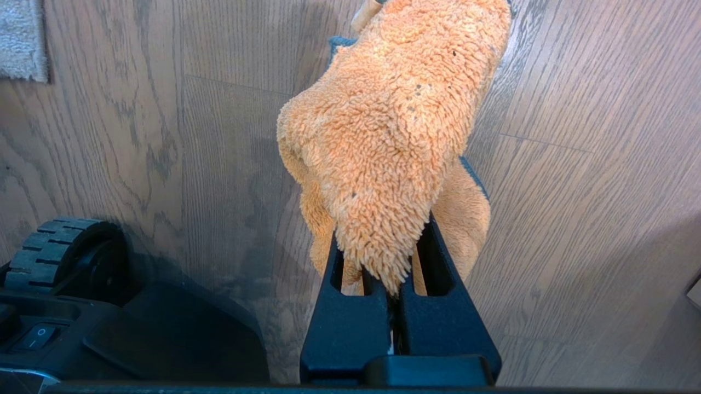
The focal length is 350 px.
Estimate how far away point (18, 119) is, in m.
0.435
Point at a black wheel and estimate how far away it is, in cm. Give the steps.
Pixel: (67, 237)
Endpoints: (43, 224), (71, 273)
Size in pixels = sqrt((71 - 43)**2 + (273 - 224)**2) = 56 px
True size ~ 6.7 cm
Depth = focal length * true size / size in pixels = 350 * 6.7 / 56 = 41.9 cm
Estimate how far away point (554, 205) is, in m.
0.474
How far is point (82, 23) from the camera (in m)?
0.390
